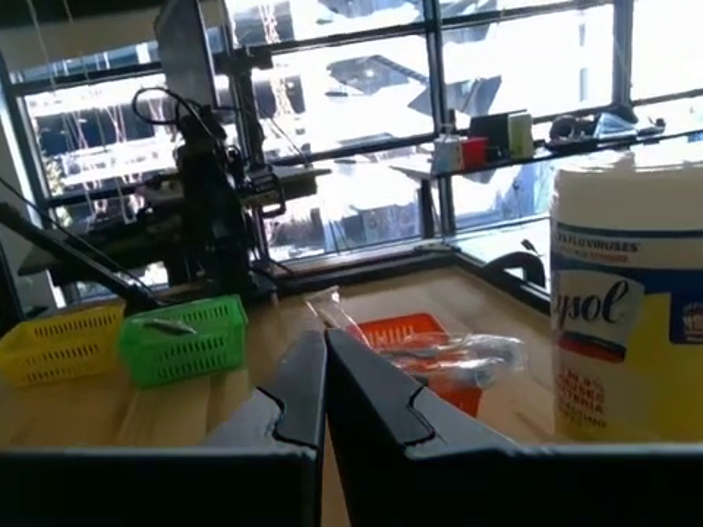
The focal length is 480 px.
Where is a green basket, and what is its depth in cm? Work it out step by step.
Location: (166, 357)
Endpoints: (120, 355), (243, 328)
Size in the image = √((243 − 120)² + (355 − 328)²) = 126 px
Actual size ≈ 14.2 cm
Depth = focal length × actual size / size in the image = 480 × 14.2 / 126 = 54.1 cm
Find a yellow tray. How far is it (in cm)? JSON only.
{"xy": [59, 349], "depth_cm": 59.2}
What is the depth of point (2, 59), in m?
3.407
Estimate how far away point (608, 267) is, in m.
0.251
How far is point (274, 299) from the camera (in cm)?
76.6
